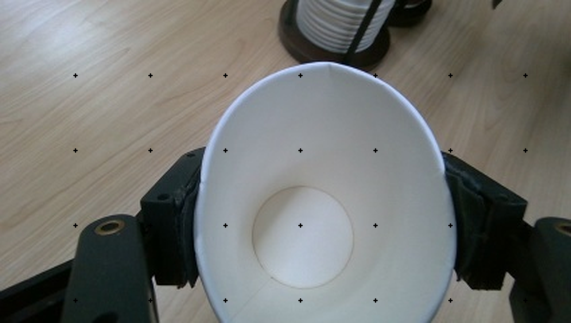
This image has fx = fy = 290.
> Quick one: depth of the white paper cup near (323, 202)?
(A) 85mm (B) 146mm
B
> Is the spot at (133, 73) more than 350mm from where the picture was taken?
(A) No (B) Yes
A
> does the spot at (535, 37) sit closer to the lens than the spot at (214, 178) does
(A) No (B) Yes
A
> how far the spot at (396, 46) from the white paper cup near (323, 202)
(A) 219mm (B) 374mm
A
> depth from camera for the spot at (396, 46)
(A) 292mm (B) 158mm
A
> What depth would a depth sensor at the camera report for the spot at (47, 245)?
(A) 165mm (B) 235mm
A
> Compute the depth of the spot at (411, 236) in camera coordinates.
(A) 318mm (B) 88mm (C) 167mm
B
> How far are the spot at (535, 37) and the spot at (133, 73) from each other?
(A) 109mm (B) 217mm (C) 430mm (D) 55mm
C
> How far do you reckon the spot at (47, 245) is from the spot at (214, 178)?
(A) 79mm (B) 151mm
B
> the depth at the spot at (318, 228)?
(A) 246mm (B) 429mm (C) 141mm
C
